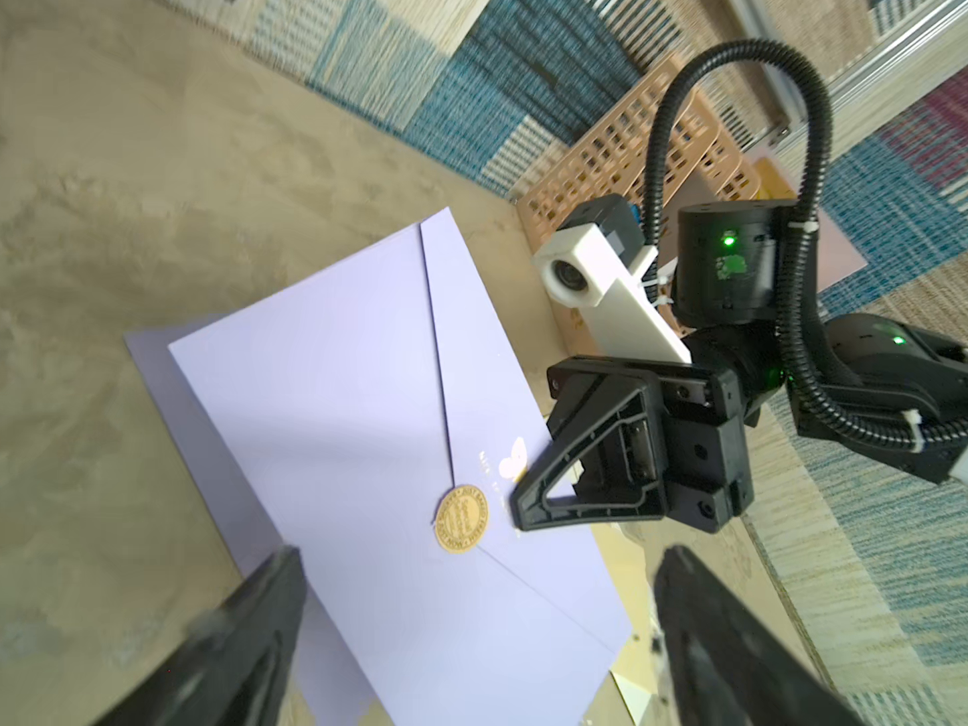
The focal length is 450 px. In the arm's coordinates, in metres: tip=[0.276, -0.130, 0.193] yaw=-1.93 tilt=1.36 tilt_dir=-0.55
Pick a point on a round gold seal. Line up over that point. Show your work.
Round gold seal: pixel (461, 512)
Going straight down, the gripper lands at: (207, 696)
Error right in the image ≈ 0.047 m
Error up in the image ≈ 0.050 m
Image right, in the arm's axes = (cos(yaw), sin(yaw)) = (cos(-1.93), sin(-1.93)) = (-0.352, -0.936)
Image up, in the arm's axes = (-sin(yaw), cos(yaw)) = (0.936, -0.352)
Move = error right × image right + error up × image up = 0.047 × (-0.352, -0.936) + 0.050 × (0.936, -0.352) = (0.030, -0.062) m
Target = tip + move = (0.276, -0.130) + (0.030, -0.062) = (0.306, -0.192) m
Length of the move = √(0.030² + (-0.062)²) = 0.069 m
Lined up before the move (within 0.02 m)? 0.069 ≥ 0.02, so no
